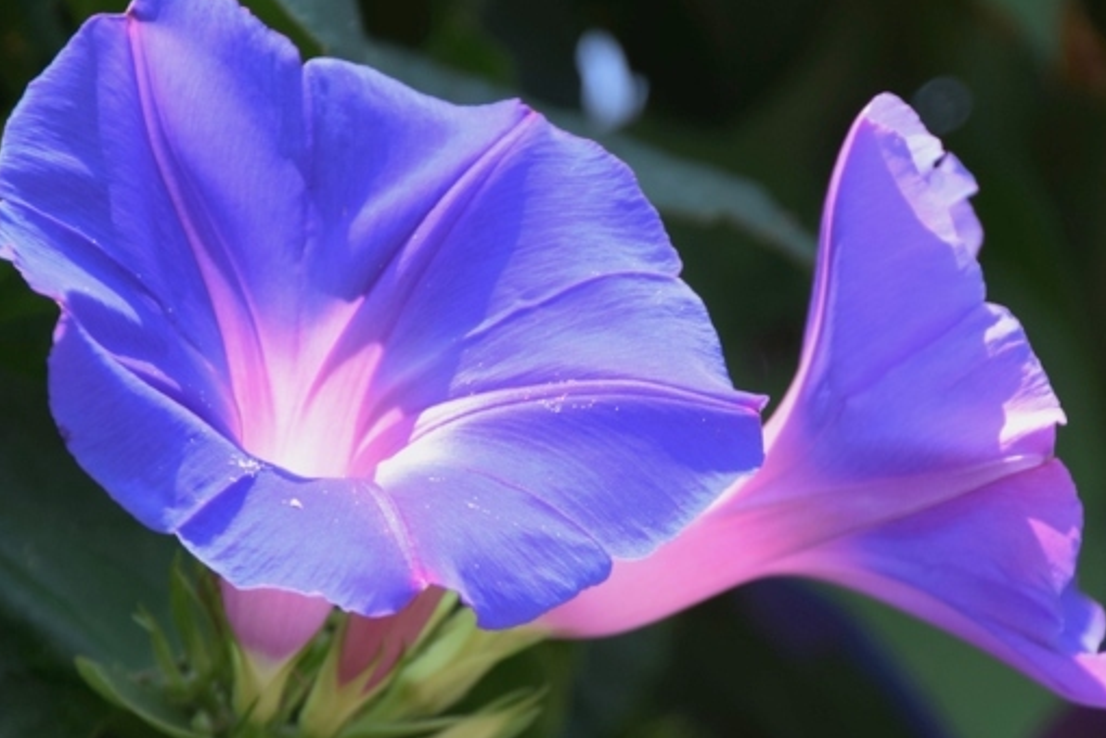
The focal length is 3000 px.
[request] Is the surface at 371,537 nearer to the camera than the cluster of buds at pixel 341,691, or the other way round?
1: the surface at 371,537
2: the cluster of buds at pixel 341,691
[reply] 1
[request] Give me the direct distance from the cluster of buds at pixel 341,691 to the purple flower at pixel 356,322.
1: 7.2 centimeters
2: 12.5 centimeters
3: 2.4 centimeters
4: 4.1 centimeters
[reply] 4
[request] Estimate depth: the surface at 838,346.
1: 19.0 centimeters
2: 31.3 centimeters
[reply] 2
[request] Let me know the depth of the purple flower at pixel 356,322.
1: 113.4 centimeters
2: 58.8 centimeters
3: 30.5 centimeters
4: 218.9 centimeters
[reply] 3
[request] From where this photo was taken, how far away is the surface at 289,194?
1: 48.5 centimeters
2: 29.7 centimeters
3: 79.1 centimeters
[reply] 2
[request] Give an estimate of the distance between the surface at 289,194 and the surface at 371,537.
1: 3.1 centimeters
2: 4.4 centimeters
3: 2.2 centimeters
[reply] 2
